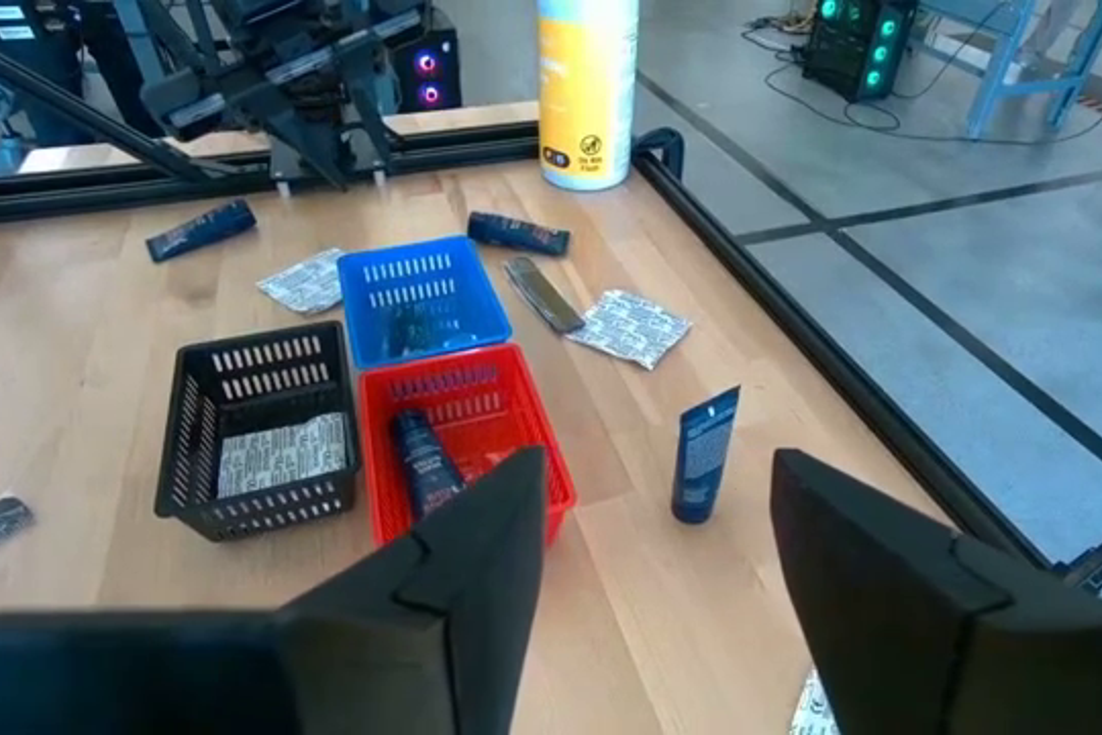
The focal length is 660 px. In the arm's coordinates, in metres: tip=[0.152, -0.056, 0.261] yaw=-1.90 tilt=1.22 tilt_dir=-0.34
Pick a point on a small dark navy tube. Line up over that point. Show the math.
Small dark navy tube: at (709, 419)
Spot straight below the gripper: below the image
Gap right in the image ≈ 0.054 m
Gap up in the image ≈ 0.199 m
Image right, in the arm's axes = (cos(yaw), sin(yaw)) = (cos(-1.90), sin(-1.90)) = (-0.323, -0.946)
Image up, in the arm's axes = (-sin(yaw), cos(yaw)) = (0.946, -0.323)
Move = gap right × image right + gap up × image up = 0.054 × (-0.323, -0.946) + 0.199 × (0.946, -0.323) = (0.171, -0.115) m
New position = tip + move = (0.152, -0.056) + (0.171, -0.115) = (0.323, -0.171) m
Length of the move = √(0.171² + (-0.115)²) = 0.206 m
Lined up before the move (within 0.02 m)? 0.206 ≥ 0.02, so no
